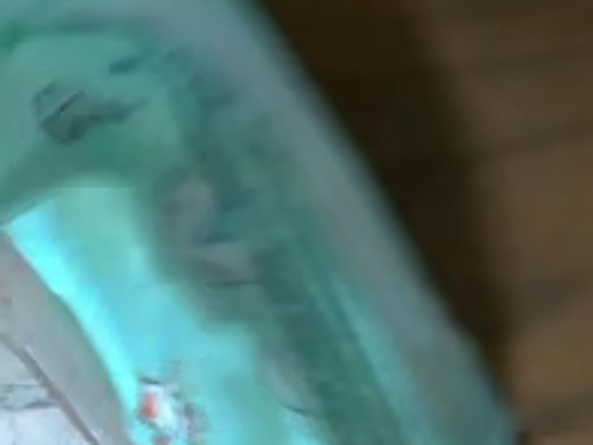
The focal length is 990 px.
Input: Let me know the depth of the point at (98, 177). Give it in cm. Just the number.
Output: 14.0
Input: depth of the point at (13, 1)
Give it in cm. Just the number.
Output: 14.4
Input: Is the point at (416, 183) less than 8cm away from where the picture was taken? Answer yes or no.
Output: no
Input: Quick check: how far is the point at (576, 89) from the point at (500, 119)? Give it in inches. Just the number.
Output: 0.5
